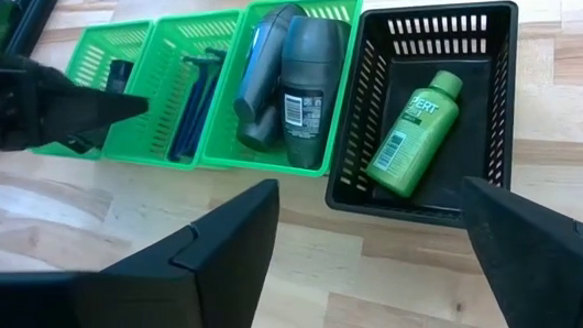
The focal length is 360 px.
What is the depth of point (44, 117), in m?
0.244
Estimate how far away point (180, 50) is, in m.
0.387
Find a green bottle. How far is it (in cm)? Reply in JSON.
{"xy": [408, 148], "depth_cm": 25.7}
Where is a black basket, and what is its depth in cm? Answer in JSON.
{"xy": [420, 40], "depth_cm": 28.8}
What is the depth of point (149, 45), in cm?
35.7
